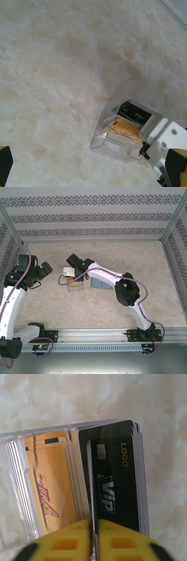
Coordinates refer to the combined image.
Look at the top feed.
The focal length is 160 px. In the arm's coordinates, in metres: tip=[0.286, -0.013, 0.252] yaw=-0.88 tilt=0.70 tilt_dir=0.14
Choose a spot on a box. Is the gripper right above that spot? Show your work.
Box: at (116, 140)
Spot straight below the gripper: (39, 128)
Gap right in the picture ~ 0.175 m
Gap up in the picture ~ -0.032 m
Picture right, in the arm's axes = (cos(yaw), sin(yaw)) = (cos(-0.88), sin(-0.88)) = (0.637, -0.771)
Picture up, in the arm's axes = (-sin(yaw), cos(yaw)) = (0.771, 0.637)
Move = gap right * picture right + gap up * picture up = 0.175 * (0.637, -0.771) + (-0.032) * (0.771, 0.637) = (0.087, -0.155) m
Goal = tip + move = (0.286, -0.013) + (0.087, -0.155) = (0.373, -0.168) m
Distance to move = sqrt(0.087**2 + (-0.155)**2) = 0.178 m
Lined up (within 0.02 m)? 0.178 >= 0.02, so no
